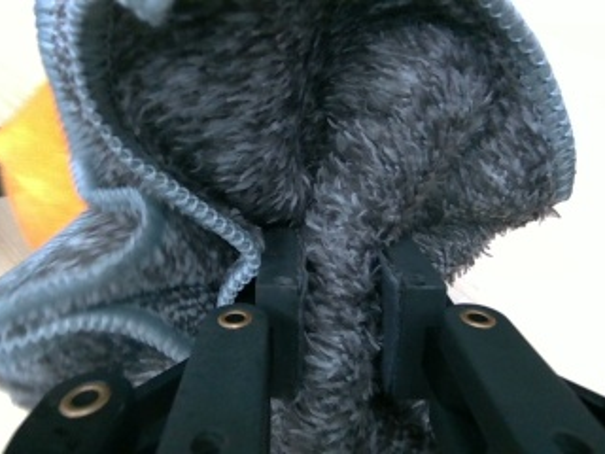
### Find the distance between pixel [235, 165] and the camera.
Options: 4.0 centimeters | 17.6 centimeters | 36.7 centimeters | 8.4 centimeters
8.4 centimeters

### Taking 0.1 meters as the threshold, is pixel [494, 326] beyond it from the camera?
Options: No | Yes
No

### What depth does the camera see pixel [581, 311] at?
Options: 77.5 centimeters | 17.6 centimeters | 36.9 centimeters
17.6 centimeters

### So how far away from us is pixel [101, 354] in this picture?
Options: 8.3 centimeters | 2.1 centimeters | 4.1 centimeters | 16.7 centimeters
8.3 centimeters

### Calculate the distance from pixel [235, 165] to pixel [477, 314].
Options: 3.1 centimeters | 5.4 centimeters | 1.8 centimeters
5.4 centimeters

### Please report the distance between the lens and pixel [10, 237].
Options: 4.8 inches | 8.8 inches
8.8 inches

